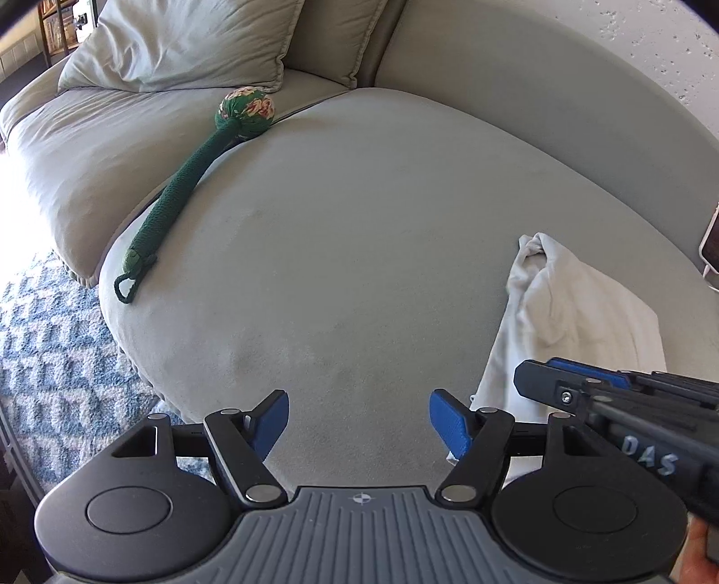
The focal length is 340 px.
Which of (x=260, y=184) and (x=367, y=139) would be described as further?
(x=367, y=139)

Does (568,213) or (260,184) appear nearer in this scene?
(260,184)

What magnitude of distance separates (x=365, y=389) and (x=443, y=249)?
0.499 ft

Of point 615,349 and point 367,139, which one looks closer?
point 615,349

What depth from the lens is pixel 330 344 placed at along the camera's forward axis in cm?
21.7

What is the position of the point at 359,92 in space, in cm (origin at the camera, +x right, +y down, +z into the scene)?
(-1.1, -40.1, 50.3)

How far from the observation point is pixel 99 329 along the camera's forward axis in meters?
0.58

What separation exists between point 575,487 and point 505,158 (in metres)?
0.48

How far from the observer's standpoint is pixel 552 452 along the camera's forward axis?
7.0 centimetres

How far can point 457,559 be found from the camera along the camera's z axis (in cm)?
4.3

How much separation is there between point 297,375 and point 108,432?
22.09 inches

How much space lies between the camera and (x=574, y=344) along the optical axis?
23.9 cm

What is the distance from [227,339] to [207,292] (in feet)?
0.14

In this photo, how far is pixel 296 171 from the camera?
12.96 inches

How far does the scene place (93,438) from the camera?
1.517 ft

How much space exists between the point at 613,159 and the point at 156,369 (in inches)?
28.25

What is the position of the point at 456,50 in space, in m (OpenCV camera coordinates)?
(0.172, -0.502, 0.467)

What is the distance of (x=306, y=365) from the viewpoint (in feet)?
0.69

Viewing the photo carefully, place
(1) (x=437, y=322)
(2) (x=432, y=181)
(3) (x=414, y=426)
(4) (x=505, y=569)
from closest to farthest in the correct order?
1. (4) (x=505, y=569)
2. (3) (x=414, y=426)
3. (1) (x=437, y=322)
4. (2) (x=432, y=181)

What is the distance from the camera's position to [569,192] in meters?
0.40

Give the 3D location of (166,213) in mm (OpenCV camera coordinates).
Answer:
(-184, -95, 261)

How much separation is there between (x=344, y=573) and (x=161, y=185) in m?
0.45

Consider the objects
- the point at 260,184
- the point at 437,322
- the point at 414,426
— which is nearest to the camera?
the point at 414,426
